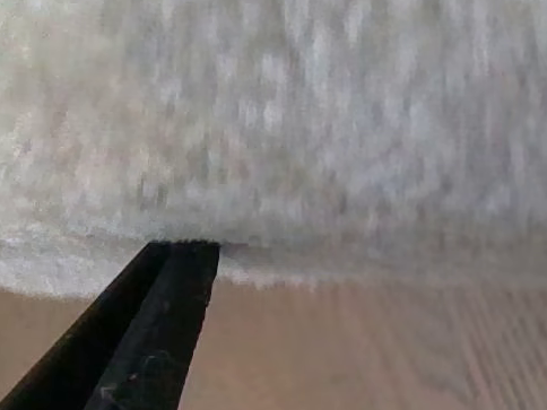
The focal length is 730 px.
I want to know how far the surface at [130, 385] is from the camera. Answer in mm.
about 85 millimetres
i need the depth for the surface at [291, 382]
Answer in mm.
about 262 millimetres
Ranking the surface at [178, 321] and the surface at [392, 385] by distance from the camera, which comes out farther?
the surface at [392, 385]
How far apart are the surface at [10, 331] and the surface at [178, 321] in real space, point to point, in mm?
about 297 millimetres
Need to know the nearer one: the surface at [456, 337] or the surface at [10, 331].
the surface at [456, 337]
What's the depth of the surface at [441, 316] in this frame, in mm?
about 221 millimetres
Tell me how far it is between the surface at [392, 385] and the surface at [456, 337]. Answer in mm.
about 30 millimetres
